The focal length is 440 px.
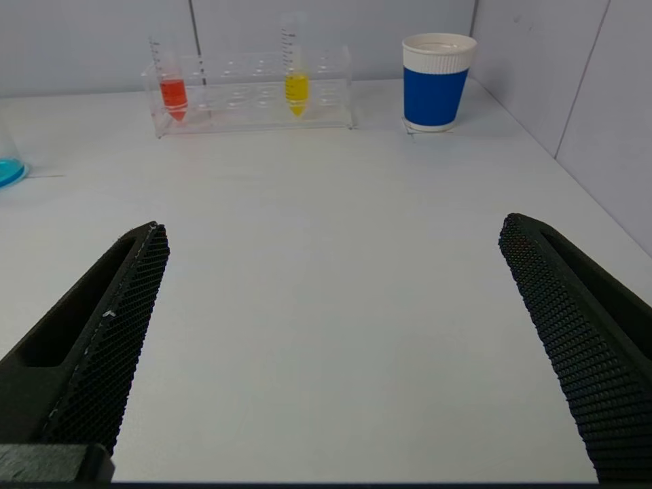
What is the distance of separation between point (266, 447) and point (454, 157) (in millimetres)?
348

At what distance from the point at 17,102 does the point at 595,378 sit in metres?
0.79

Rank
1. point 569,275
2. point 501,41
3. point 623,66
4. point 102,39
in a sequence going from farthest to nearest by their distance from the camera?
point 102,39 > point 501,41 > point 623,66 > point 569,275

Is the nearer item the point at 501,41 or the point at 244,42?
the point at 501,41

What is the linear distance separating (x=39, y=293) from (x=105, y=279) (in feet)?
0.87

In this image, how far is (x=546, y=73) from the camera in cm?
46.6

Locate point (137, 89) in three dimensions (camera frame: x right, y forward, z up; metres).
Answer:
(-0.290, 0.665, 0.239)

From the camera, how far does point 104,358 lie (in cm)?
8.2

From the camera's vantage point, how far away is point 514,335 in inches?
10.87

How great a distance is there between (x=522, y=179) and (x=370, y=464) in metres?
0.32

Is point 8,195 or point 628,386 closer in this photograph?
point 628,386

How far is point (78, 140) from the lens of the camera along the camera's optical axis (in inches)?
20.52

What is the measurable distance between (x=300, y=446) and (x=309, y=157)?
314 mm

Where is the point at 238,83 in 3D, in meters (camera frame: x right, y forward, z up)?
(-0.134, 0.662, 0.243)

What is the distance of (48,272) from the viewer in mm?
328

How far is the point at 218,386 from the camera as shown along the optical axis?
247 millimetres

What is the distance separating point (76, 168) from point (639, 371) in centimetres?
51.5

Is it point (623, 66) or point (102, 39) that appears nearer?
point (623, 66)

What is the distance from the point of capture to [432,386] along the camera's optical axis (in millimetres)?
248

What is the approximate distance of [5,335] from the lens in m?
0.28

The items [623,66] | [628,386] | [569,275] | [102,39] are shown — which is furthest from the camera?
[102,39]

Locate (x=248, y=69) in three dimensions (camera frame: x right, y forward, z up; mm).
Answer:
(-116, 658, 261)

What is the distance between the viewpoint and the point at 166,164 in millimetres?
464
